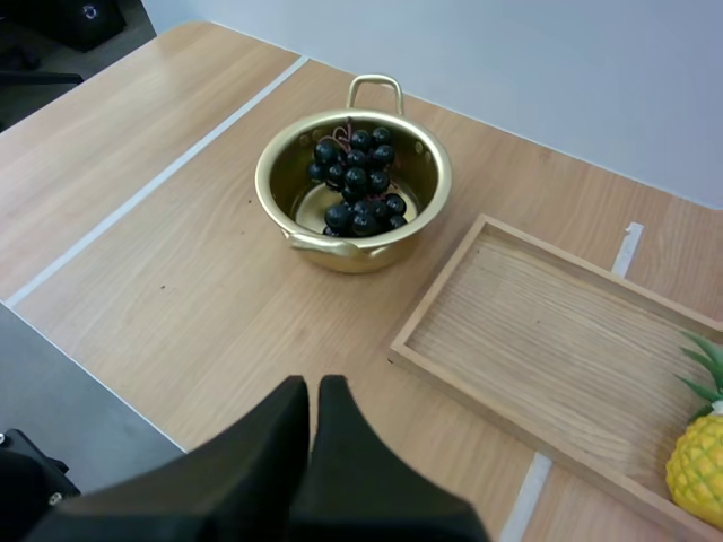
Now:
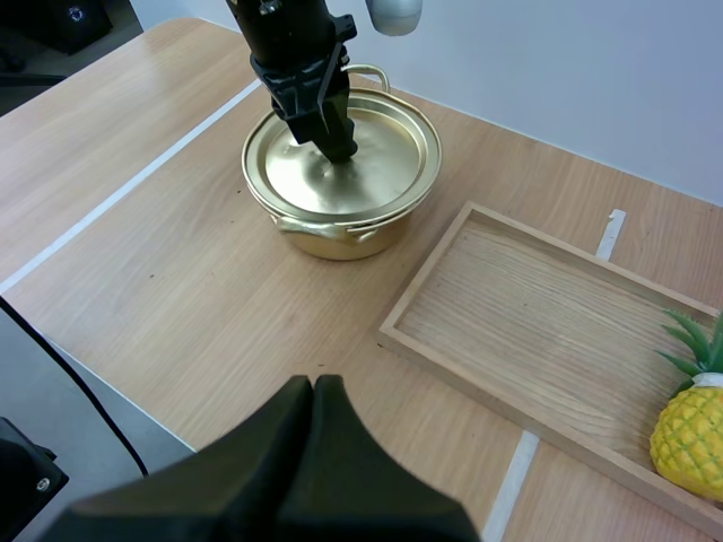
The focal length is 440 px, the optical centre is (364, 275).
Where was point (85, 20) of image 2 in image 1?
[99, 18]
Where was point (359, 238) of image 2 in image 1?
[371, 254]
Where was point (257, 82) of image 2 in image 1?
[268, 89]
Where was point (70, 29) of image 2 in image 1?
[84, 27]
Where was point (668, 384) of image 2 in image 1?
[685, 408]
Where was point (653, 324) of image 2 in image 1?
[671, 345]
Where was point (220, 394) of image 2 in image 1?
[230, 410]
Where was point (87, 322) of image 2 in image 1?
[99, 333]
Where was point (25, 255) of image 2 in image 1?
[38, 265]
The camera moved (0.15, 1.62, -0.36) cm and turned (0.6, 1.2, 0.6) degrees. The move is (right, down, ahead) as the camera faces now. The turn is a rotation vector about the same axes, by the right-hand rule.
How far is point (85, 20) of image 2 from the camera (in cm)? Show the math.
In image 1: (99, 18)
Lens distortion: small
Without the rotation = (99, 18) rotated by (-0.6, -1.2, -0.6) degrees = (85, 24)
Shift in y = 24 - 20 = 4 px, too small to triangulate
Depth by eye ≈ 182.0 cm
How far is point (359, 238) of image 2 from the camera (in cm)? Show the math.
In image 1: (371, 254)
Lens distortion: small
Without the rotation = (371, 254) rotated by (-0.6, -1.2, -0.6) degrees = (362, 259)
Shift in y = 259 - 238 = 21 px
Pixels from centre = 259 - 275 = -16 px
Depth = (focal length * move down - pixels from centre * move ahead) / shift = (440 * 1.62 - (-16) * (-0.36)) / 21 = (712.8 - 5.76) / 21 = 707.04 / 21 = 33.7 cm
